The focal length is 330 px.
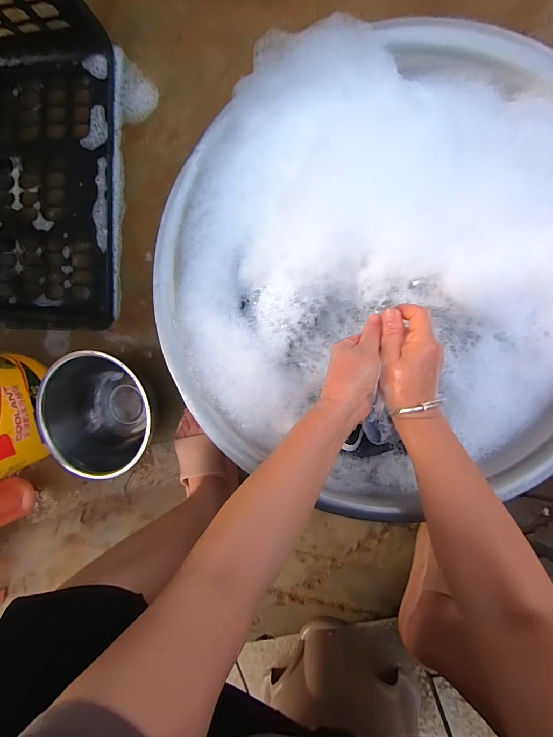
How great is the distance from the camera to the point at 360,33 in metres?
0.34

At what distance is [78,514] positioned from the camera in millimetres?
687

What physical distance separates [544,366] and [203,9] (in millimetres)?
751

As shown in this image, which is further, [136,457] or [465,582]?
[136,457]

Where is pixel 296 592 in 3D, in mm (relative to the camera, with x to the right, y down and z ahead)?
(33, 379, 553)

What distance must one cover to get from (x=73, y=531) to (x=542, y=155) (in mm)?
965

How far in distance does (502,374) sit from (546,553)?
0.31m

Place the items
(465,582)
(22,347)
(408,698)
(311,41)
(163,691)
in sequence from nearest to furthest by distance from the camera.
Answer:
(163,691), (465,582), (311,41), (408,698), (22,347)

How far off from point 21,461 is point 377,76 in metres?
0.78

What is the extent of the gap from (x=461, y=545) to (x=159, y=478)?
0.53 metres

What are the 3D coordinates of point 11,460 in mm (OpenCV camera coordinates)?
(-460, 159, 566)

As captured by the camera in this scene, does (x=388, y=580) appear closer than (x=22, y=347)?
Yes

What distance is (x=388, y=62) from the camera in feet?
1.12

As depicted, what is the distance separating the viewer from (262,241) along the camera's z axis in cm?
39.6

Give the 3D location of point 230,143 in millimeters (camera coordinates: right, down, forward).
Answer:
(-54, -264, 384)

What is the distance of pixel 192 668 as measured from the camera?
208mm

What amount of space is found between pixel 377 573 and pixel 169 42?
3.114ft

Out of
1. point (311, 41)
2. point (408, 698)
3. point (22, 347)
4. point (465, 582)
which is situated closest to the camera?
point (465, 582)

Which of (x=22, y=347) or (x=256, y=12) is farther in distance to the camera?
(x=22, y=347)

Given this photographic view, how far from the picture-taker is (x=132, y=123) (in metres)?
0.57

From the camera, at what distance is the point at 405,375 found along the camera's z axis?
1.038 feet

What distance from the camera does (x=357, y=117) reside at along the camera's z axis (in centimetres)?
35.3

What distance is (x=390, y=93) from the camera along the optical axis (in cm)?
34.9
